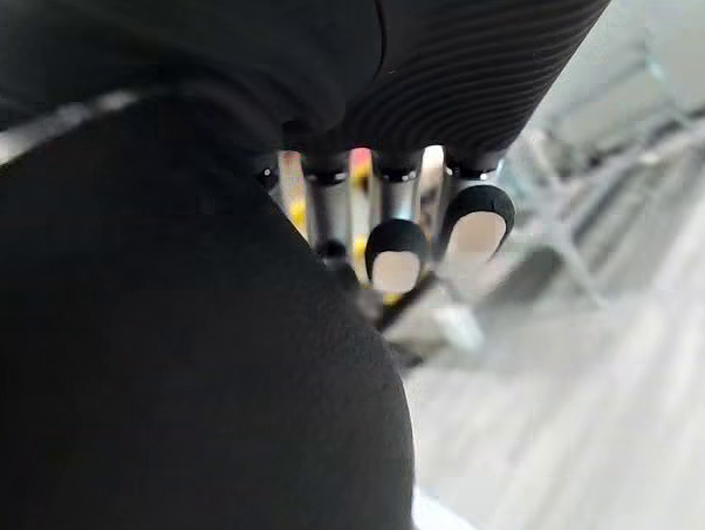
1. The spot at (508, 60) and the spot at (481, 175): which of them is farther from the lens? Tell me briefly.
The spot at (481, 175) is deeper.
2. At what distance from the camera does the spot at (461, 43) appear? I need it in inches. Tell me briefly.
2.6 in from the camera.
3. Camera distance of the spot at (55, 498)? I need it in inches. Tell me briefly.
About 1.6 in.
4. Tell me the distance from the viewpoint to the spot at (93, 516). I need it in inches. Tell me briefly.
1.4 in from the camera.
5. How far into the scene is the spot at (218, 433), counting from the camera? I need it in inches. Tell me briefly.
Depth: 1.6 in.
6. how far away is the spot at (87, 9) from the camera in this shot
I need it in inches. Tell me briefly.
It's about 1.6 in away.
